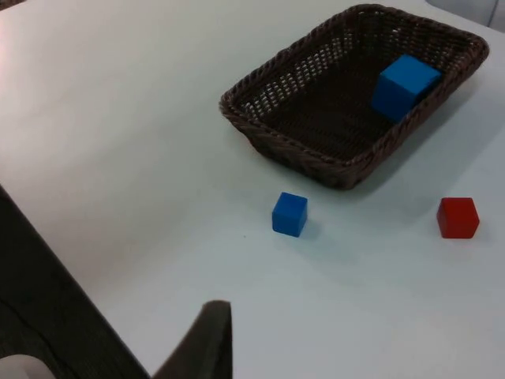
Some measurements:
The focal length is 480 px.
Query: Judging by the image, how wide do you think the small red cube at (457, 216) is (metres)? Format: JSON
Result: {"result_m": 0.039}
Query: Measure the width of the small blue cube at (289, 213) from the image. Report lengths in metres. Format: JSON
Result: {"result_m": 0.035}
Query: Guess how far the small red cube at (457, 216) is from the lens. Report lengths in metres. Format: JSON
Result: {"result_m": 0.453}
